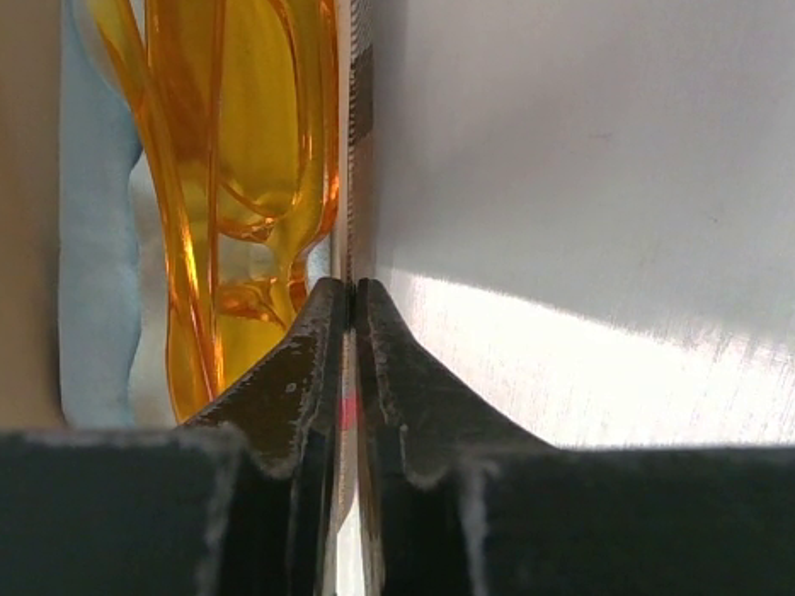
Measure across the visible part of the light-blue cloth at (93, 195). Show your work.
Real size ≈ 1.3 cm
Endpoints: (60, 195), (130, 195)
Apparent size = 130 − 60 = 70 px
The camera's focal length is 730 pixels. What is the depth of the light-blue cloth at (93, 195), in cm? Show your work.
Depth = focal length × real size / apparent size = 730 × 1.3 / 70 = 13.6 cm
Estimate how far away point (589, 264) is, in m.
0.13
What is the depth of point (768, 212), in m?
0.12
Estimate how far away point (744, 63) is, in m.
0.11
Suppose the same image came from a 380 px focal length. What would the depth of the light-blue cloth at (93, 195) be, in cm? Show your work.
Depth = focal length × real size / apparent size = 380 × 1.3 / 70 = 7.1 cm
